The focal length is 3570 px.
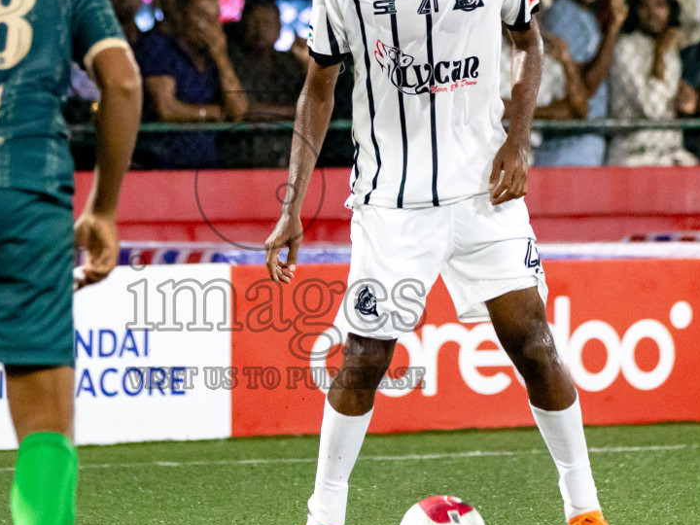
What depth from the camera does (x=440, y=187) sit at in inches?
422

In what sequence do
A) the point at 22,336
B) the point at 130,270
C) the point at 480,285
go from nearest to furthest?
1. the point at 22,336
2. the point at 480,285
3. the point at 130,270

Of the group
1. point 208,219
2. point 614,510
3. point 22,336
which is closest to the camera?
point 22,336

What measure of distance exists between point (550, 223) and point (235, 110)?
7.32 feet

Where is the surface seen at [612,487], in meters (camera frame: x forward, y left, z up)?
(14.23, -1.04, -0.90)

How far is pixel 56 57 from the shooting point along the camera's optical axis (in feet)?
25.9

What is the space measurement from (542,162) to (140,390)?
5.47 m

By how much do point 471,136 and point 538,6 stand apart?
2.16 feet

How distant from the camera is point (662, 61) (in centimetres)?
2230

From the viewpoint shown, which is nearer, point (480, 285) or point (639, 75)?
point (480, 285)

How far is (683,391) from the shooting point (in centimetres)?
1850

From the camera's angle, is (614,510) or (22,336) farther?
(614,510)

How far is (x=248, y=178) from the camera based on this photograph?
20.6m

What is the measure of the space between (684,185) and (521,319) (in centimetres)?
1140

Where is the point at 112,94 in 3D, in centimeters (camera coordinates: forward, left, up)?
(772, 52, 36)

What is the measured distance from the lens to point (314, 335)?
698 inches

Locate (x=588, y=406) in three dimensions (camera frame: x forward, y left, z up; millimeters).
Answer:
(18128, -1211, -733)

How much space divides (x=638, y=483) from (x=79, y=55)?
6834 mm

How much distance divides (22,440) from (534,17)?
3873 millimetres

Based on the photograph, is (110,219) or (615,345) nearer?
(110,219)

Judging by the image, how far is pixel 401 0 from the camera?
35.4ft

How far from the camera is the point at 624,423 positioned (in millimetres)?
18242

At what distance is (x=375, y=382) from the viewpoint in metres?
10.8
